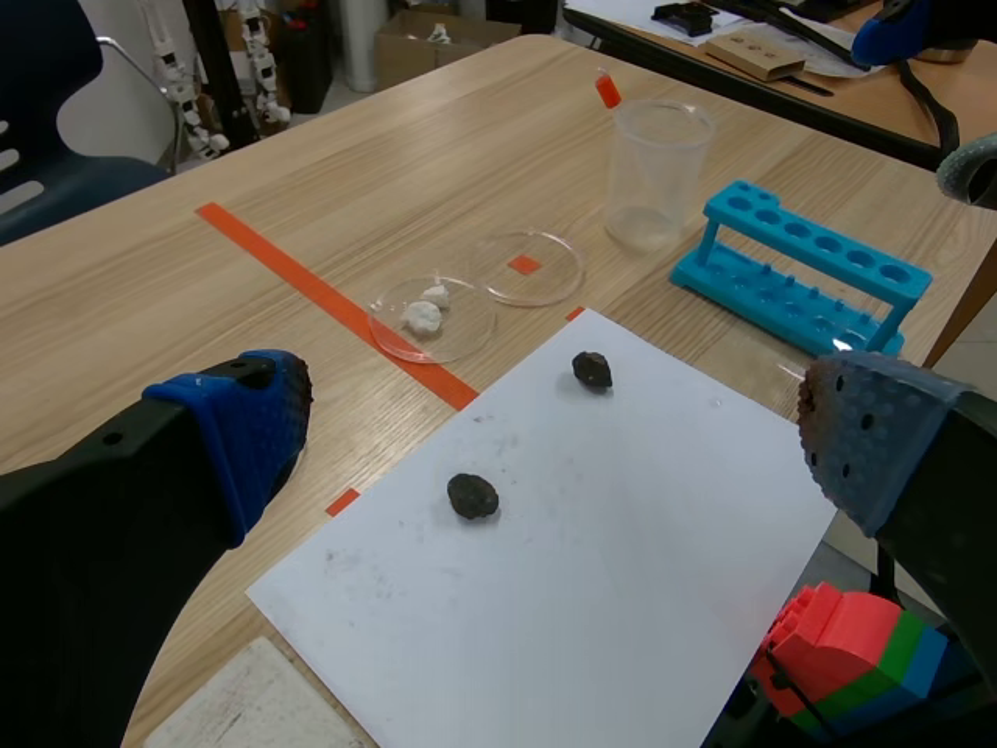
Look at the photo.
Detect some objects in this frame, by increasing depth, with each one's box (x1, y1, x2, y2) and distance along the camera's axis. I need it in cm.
1. colorful toy block: [751, 584, 947, 739]; 27.1 cm
2. white paper sheet: [248, 312, 833, 748]; 33.2 cm
3. dark rock: [447, 474, 498, 519]; 33.5 cm
4. dark rock: [572, 352, 612, 390]; 40.1 cm
5. white lump: [402, 301, 442, 338]; 43.0 cm
6. clear plastic cup: [606, 101, 715, 252]; 44.1 cm
7. blue test tube rack: [671, 181, 932, 355]; 44.3 cm
8. white lump: [421, 284, 450, 310]; 44.8 cm
9. clear petri dish: [369, 276, 497, 363]; 45.1 cm
10. clear petri dish: [469, 229, 584, 307]; 49.3 cm
11. wooden block with holes: [704, 31, 805, 81]; 80.0 cm
12. white paper sheet: [738, 9, 882, 78]; 83.1 cm
13. dark blue chair: [0, 0, 168, 246]; 94.3 cm
14. cardboard box: [375, 11, 520, 90]; 223.5 cm

